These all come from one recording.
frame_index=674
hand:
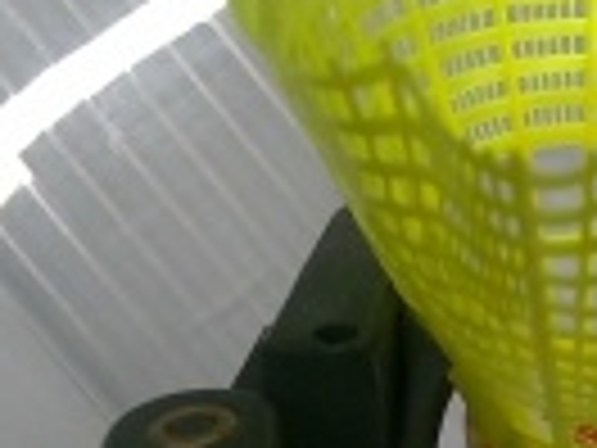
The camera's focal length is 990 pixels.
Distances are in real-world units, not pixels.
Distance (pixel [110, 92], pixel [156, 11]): 2.0cm
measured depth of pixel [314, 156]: 21.9cm
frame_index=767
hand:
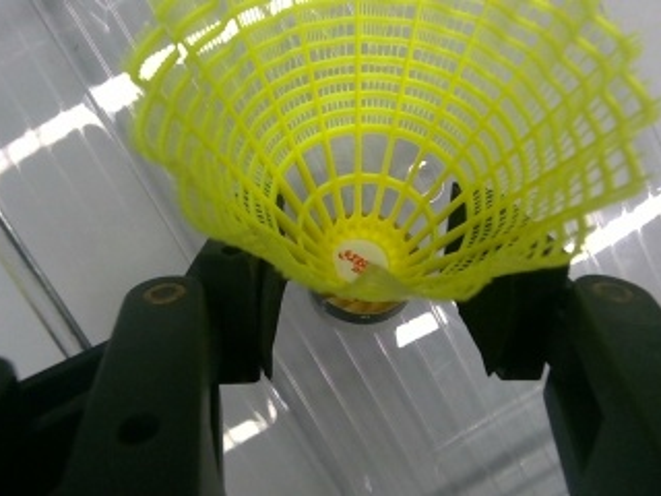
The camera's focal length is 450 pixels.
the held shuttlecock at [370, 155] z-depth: 12.9cm
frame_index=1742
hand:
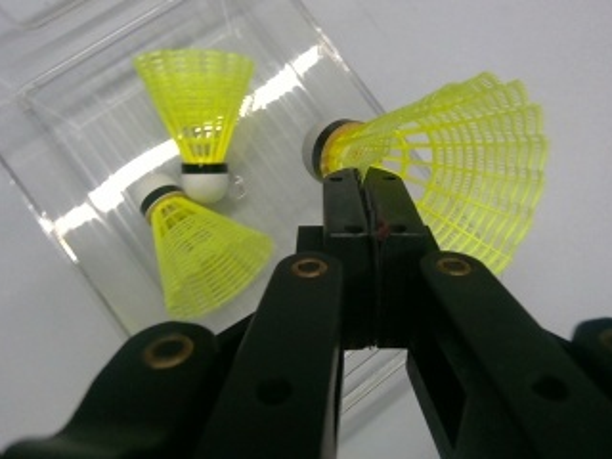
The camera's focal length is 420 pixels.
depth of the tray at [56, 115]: 26.8cm
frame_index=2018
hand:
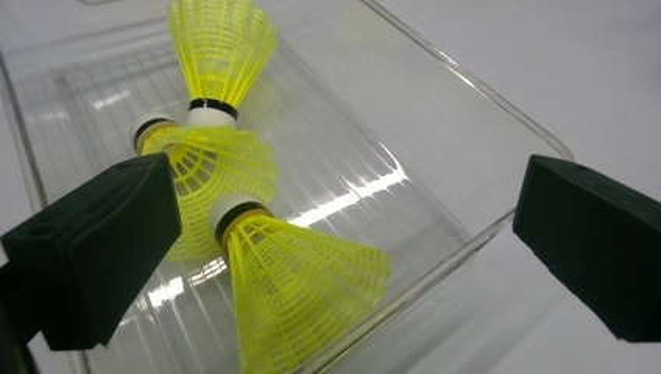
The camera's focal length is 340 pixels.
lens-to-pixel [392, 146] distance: 21.7cm
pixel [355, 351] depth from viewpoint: 14.9cm
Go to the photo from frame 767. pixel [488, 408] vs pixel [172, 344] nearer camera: Pixel [172, 344]
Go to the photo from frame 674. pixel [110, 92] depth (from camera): 22.7cm
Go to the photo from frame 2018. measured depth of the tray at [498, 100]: 25.2cm
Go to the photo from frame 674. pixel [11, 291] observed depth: 22.8cm
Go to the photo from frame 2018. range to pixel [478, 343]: 15.6cm
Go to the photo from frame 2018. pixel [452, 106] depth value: 24.4cm
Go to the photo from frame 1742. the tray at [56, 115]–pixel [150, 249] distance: 10.2cm
